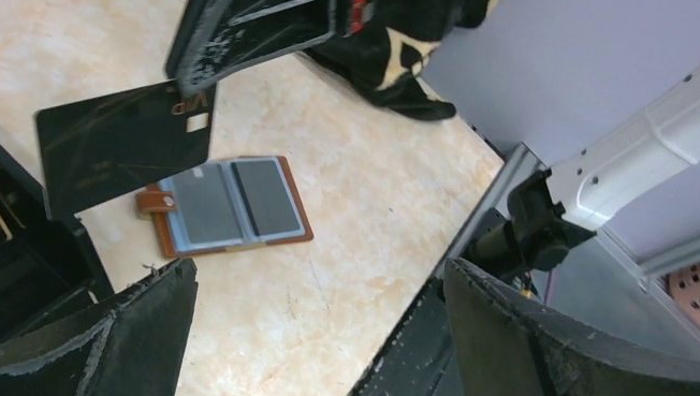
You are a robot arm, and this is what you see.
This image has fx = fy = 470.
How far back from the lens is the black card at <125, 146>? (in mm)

189 mm

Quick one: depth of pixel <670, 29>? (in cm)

66.0 cm

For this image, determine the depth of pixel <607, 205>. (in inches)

18.4 in

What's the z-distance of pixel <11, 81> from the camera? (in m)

0.402 m

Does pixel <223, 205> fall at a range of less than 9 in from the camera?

no

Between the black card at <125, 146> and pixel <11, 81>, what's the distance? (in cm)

31.5 cm

